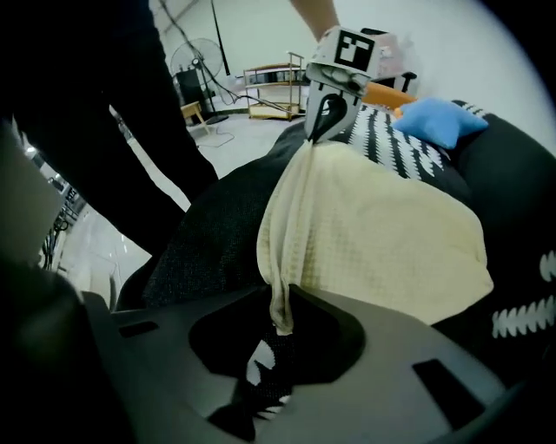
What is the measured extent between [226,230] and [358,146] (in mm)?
315

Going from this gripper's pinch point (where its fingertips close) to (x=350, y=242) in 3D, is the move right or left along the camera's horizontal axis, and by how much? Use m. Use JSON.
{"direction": "right", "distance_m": 0.080}

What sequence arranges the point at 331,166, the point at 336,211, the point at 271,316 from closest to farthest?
the point at 271,316 → the point at 336,211 → the point at 331,166

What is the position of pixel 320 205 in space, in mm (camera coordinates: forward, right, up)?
(144, 47, 16)

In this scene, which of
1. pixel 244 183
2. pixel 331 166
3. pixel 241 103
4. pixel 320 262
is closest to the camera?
pixel 320 262

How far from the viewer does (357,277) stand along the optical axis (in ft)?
0.357

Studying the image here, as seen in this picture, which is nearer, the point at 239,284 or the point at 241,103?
the point at 239,284

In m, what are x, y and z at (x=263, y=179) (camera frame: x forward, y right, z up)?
(0.211, -0.024, 0.067)

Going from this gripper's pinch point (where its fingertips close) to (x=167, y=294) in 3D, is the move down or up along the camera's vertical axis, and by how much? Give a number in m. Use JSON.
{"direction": "down", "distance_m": 0.031}

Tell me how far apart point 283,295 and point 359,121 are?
0.507 metres

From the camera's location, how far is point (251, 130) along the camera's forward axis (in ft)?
4.241

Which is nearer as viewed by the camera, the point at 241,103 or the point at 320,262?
the point at 320,262

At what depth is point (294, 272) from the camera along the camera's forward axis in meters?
0.113

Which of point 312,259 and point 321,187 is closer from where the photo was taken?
point 312,259

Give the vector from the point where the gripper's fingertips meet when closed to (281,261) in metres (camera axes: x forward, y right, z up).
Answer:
(0.011, 0.010, 0.015)

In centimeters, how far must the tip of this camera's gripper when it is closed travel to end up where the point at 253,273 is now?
2.4

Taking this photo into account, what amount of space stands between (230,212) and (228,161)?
998mm

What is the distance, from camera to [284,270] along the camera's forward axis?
4.46 inches

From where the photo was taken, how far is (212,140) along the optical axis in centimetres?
125.6

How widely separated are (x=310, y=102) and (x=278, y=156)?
0.119 meters

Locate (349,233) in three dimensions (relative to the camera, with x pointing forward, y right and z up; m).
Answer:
(0.127, 0.074, -0.014)

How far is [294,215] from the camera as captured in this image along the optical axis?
5.38 inches

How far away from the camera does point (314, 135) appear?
21.3 centimetres

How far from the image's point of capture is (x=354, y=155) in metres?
0.190

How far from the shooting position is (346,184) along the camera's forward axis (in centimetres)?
15.8

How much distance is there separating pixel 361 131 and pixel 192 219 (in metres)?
0.444
